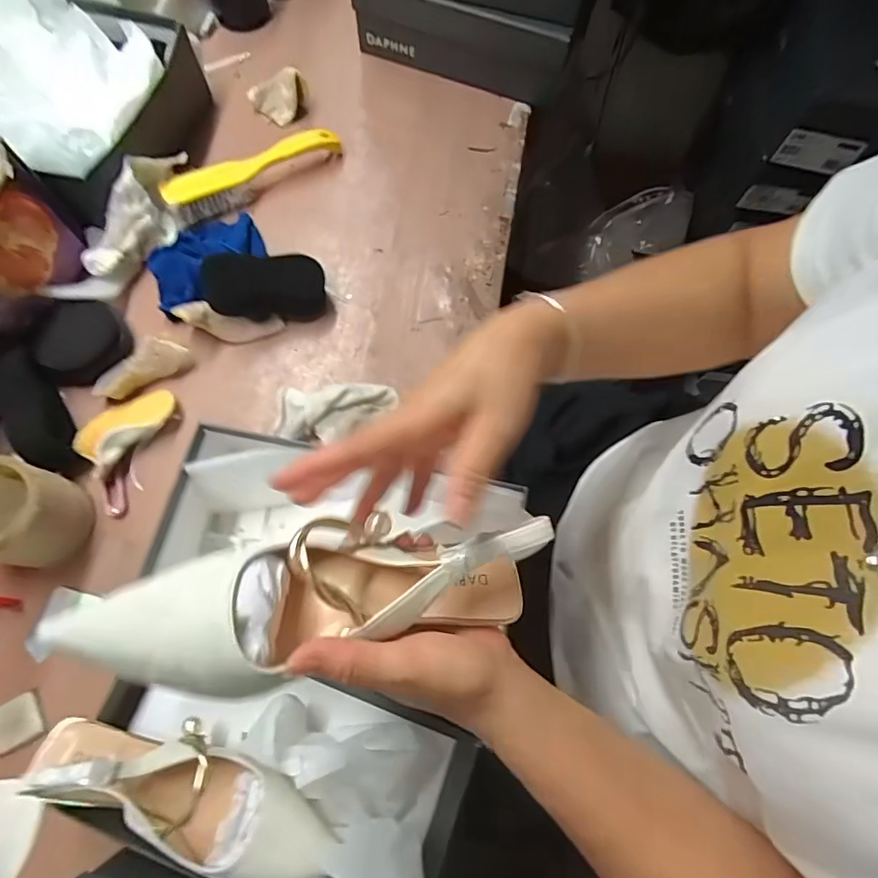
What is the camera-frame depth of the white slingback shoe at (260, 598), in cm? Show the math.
Edges: (53, 651), (547, 517)
True size across the line of sight: about 26.0 cm
Size in the image = sqrt((547 - 53)^2 + (651 - 517)^2) = 512 px
Focal length: about 500 px
Depth = focal length * true size / size in the image = 500 * 26.0 / 512 = 25.4 cm
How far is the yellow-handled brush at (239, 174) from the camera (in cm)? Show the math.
Edges: (166, 205), (342, 144)
True size across the line of sight: about 22.8 cm
Size in the image = sqrt((342 - 166)^2 + (205 - 144)^2) = 186 px
Depth = focal length * true size / size in the image = 500 * 22.8 / 186 = 61.3 cm
